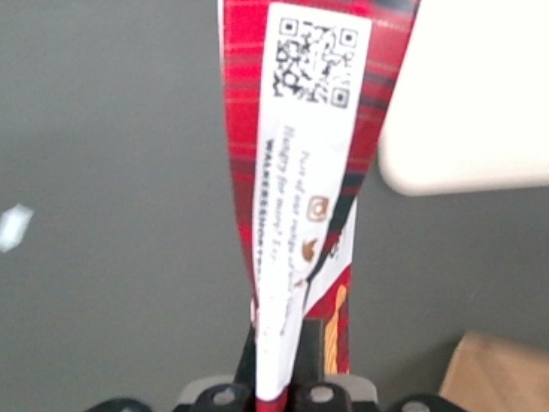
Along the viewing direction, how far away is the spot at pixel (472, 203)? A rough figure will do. Along the camera's viewing axis, the spot at pixel (472, 203) is 545 millimetres out.
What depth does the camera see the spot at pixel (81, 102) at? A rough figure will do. The camera is separated from the spot at pixel (81, 102) by 534 millimetres.
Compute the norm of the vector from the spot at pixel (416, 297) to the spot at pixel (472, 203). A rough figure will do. Measured in 3D, the distance from the spot at pixel (416, 297) to the spot at pixel (472, 203) is 108 millimetres.
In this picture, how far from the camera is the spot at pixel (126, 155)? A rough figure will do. The spot at pixel (126, 155) lies at roughly 546 millimetres from the camera.
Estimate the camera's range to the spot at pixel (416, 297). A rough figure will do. In camera coordinates, the spot at pixel (416, 297) has a depth of 572 millimetres.
